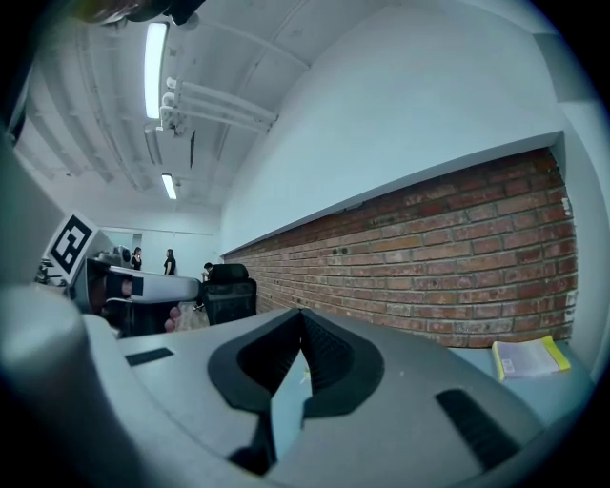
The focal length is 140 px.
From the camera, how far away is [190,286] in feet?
0.426

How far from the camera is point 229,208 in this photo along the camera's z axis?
313.1cm

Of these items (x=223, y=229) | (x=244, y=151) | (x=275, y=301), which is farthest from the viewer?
(x=223, y=229)

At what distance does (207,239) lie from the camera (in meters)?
3.937

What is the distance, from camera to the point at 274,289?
1412 millimetres

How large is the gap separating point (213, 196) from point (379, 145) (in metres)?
4.466

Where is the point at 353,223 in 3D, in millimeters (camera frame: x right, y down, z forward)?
(267, -90, 750)

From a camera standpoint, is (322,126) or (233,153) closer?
(322,126)

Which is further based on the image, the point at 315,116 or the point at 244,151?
the point at 244,151

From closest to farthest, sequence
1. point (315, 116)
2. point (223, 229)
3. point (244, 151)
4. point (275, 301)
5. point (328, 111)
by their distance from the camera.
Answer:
1. point (328, 111)
2. point (315, 116)
3. point (275, 301)
4. point (244, 151)
5. point (223, 229)

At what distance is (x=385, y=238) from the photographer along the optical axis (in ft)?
1.993

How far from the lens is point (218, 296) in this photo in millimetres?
1082

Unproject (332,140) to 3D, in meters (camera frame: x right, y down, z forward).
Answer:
(0.160, -0.559, 0.708)

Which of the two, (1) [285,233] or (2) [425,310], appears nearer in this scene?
(2) [425,310]

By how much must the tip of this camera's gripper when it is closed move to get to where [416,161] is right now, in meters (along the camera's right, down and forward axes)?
(0.398, -0.327, 0.283)

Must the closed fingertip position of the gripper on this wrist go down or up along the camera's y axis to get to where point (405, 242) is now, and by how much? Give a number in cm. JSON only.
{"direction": "up", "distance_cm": 4.2}

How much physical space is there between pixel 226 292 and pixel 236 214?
1599mm

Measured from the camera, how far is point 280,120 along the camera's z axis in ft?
4.278

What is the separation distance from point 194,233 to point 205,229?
34.0 centimetres

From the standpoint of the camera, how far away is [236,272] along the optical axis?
4.131 ft

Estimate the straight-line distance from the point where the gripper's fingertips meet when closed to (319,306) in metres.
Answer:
0.889

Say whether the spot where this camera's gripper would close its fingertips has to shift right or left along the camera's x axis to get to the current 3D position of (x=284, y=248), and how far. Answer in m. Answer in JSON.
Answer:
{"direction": "left", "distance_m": 0.166}

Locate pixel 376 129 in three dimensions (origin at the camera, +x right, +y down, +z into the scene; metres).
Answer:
(0.318, -0.488, 0.502)

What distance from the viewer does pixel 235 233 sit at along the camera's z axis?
2318 millimetres

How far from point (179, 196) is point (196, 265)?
6.910ft

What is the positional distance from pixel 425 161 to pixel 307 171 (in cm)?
66.4

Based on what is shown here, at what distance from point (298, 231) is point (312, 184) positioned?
41.4cm
